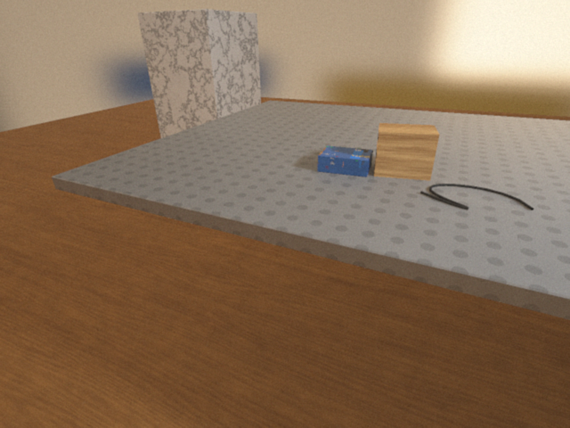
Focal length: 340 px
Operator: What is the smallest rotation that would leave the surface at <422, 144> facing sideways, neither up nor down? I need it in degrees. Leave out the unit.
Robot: 0
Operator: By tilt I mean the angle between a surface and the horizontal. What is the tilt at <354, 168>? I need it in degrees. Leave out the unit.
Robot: 90
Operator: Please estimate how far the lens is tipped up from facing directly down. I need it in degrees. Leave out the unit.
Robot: 62
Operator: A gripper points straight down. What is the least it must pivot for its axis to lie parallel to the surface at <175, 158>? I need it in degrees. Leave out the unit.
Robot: 90
